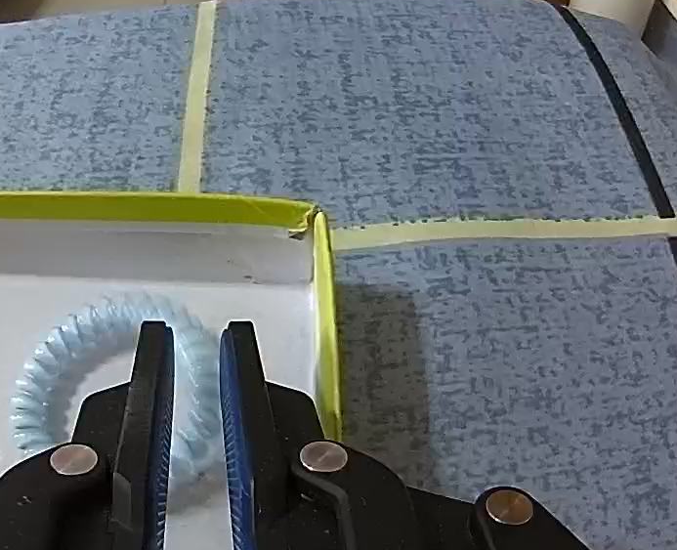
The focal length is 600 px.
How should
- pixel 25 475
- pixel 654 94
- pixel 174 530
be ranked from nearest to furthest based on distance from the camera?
pixel 25 475 → pixel 174 530 → pixel 654 94

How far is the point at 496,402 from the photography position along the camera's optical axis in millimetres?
145

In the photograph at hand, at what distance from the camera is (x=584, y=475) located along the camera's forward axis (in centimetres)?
13.6

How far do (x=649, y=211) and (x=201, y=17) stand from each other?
0.181m

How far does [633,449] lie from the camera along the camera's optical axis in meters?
0.139

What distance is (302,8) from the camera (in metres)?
0.221

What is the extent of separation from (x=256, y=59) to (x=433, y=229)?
91mm

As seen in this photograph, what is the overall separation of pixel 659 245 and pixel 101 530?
171mm

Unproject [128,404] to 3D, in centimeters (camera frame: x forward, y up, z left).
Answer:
(8.9, -2.1, 3.2)

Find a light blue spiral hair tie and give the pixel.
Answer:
[78, 346]

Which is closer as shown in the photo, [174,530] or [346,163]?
[174,530]

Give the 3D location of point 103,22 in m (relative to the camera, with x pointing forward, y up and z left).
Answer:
(0.215, 0.102, 0.093)

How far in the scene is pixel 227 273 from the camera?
0.152 m

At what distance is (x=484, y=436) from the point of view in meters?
0.140

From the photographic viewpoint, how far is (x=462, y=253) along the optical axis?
6.55 inches

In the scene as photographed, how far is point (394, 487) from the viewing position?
0.077 m

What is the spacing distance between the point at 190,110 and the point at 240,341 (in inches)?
4.29

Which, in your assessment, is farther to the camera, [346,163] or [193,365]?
[346,163]
